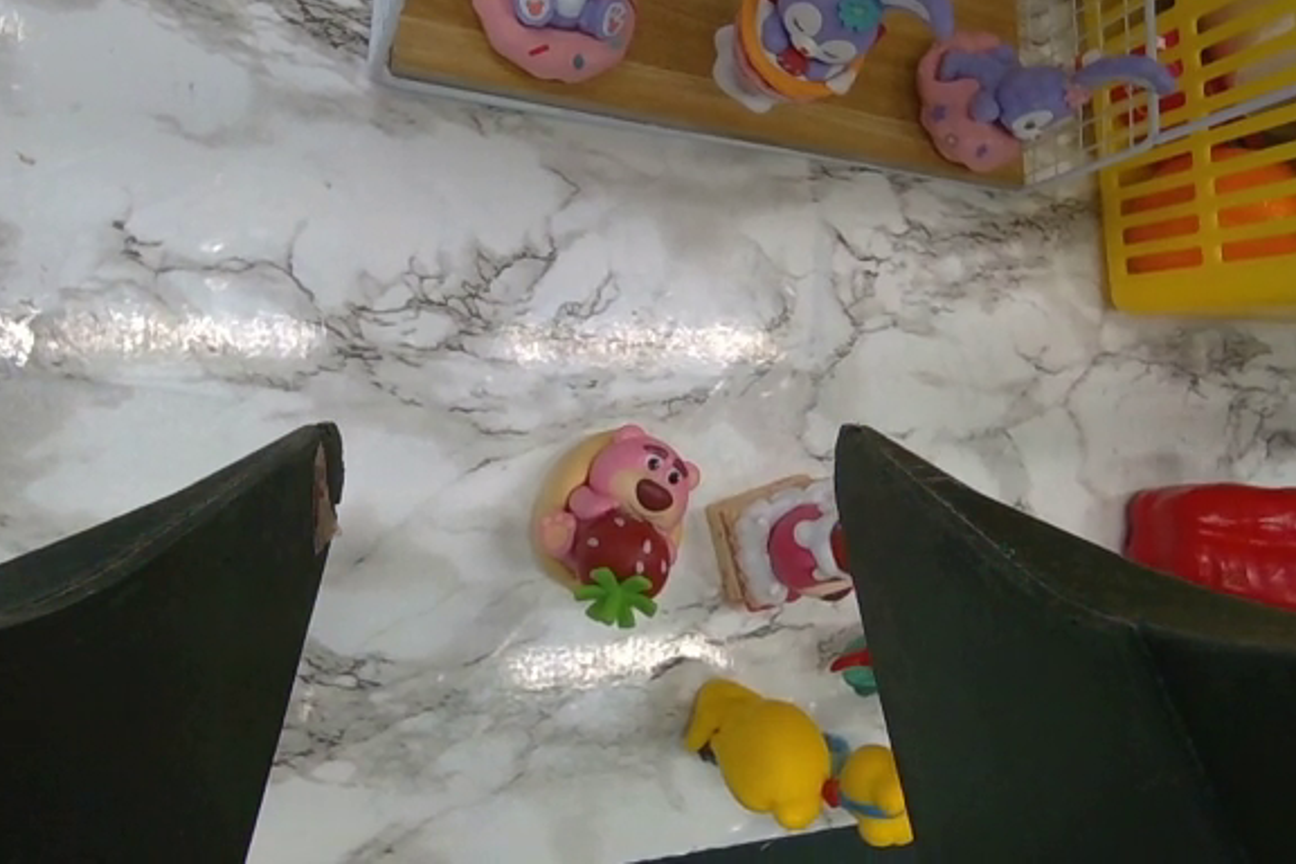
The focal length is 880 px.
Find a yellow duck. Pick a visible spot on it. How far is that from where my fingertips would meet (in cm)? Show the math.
Where the fingertips would meet: at (584, 446), depth ~ 14.9 cm
Yellow duck: at (768, 750), depth ~ 29.3 cm
Ahead = object depth - fingertip depth = 29.3 - 14.9 = 14.4 cm
Right of the fingertips ~ 5.5 cm
Down from the fingertips ~ 12.0 cm
Total distance = sqrt(ahead**2 + right**2 + down**2) = sqrt(14.4**2 + 5.5**2 + 12.0**2) = 19.5 cm
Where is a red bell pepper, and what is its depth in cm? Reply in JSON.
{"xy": [1254, 543], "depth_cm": 38.1}
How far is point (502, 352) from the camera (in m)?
0.32
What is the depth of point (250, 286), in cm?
29.5
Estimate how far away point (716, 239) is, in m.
0.36
